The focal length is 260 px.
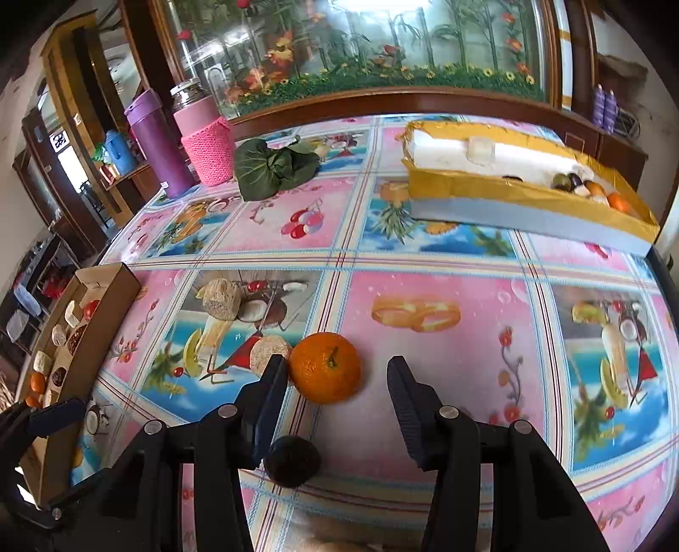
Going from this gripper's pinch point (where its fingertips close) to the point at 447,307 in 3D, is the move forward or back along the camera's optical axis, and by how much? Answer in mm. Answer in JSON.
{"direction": "forward", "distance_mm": 20}

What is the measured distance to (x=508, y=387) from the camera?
0.361 ft

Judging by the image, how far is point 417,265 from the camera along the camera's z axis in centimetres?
17.4

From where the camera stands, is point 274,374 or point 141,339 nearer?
point 274,374

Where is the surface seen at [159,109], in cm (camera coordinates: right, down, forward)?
(-30.8, -31.9, 29.0)

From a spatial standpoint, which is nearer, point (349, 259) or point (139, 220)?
point (349, 259)

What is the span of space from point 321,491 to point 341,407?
4.6cm

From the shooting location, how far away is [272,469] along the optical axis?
0.307ft

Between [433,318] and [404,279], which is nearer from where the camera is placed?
[433,318]

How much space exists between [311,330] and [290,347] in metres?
0.029

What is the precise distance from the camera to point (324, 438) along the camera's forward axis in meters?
0.117

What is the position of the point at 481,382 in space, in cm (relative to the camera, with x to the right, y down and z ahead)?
(7.7, 4.7, 11.6)

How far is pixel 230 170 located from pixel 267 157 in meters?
0.114

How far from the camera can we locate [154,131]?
0.301 m

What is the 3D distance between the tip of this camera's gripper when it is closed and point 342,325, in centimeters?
3.2

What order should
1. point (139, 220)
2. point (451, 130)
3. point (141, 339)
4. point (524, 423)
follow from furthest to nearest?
point (139, 220) → point (451, 130) → point (141, 339) → point (524, 423)

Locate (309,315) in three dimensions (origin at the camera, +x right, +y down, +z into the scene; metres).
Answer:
(-0.017, 0.015, 0.166)

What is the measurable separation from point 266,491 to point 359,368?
3.25 inches

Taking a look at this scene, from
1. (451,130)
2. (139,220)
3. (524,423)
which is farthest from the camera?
(139,220)

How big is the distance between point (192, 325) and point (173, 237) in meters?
0.176

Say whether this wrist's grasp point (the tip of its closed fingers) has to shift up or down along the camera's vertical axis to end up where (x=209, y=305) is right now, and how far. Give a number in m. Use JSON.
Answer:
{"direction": "up", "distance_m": 0.028}

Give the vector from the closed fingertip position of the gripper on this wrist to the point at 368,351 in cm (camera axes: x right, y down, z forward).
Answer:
(1.7, -0.4, 1.4)

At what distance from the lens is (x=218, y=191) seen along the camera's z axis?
0.347 meters

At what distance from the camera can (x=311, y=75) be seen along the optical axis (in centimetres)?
89.6

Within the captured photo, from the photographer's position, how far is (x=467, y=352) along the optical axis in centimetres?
12.9

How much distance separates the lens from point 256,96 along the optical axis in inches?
37.97

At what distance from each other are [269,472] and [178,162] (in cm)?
49.3
